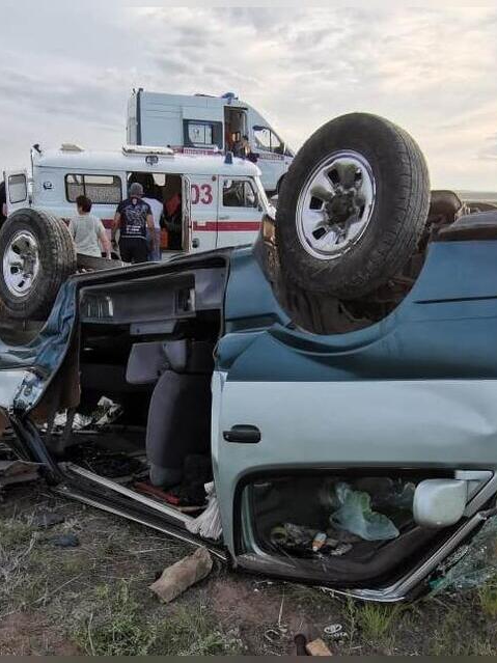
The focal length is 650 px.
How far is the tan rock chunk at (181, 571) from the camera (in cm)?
274.5
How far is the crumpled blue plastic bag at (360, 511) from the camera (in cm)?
242.8
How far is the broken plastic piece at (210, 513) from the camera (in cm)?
282.0
